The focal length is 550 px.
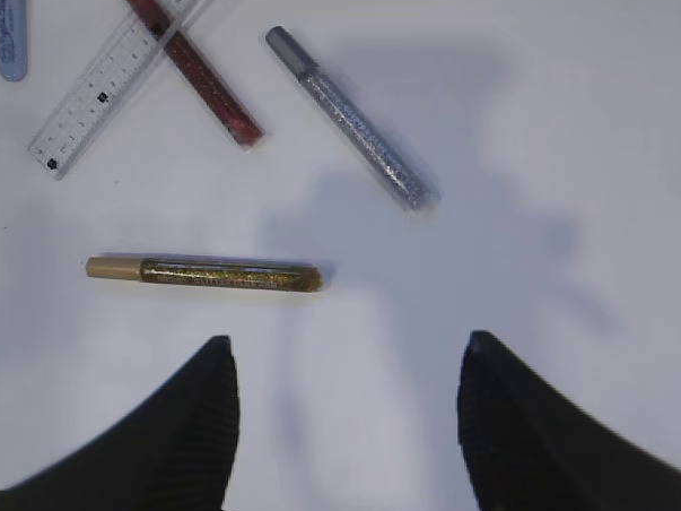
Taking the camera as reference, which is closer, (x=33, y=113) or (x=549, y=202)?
(x=549, y=202)

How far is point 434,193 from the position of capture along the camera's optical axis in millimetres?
296

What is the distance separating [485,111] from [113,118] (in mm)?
211

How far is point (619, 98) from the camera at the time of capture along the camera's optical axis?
285mm

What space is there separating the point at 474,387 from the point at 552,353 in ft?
0.650

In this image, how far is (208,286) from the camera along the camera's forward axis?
1.015 feet

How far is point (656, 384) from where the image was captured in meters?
0.277

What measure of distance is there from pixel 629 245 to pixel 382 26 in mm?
176

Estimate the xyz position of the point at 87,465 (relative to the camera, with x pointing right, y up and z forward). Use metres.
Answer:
(-0.033, -0.027, 0.074)

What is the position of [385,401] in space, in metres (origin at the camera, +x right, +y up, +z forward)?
(0.024, -0.077, 0.295)

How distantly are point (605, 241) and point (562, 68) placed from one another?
3.70 inches

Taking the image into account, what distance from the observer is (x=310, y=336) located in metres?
0.302

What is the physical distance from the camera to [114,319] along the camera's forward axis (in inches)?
12.51

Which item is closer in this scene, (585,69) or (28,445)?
(585,69)

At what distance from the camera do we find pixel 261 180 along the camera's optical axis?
310 millimetres

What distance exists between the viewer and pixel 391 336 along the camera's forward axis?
0.971 ft

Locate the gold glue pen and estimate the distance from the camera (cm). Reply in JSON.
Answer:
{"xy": [201, 274], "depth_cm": 30.0}

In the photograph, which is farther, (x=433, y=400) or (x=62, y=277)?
(x=62, y=277)
